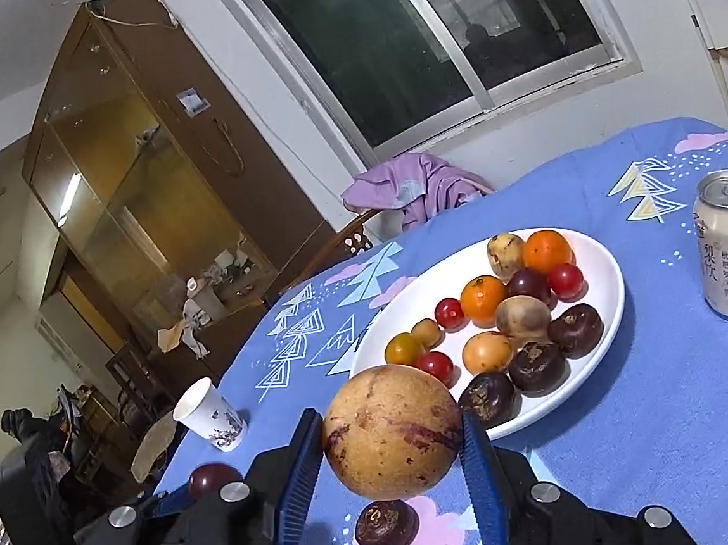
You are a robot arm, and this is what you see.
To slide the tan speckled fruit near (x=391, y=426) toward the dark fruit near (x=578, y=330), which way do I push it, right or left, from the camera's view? right
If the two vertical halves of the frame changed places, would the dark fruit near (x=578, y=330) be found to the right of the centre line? no
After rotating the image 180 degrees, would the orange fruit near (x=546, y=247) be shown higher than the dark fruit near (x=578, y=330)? no
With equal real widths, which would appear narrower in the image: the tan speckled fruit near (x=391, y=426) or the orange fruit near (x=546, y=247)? the orange fruit
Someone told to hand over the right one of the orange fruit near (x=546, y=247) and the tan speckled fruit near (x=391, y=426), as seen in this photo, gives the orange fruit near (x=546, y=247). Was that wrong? no
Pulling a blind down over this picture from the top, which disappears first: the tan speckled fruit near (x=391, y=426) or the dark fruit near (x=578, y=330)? the dark fruit
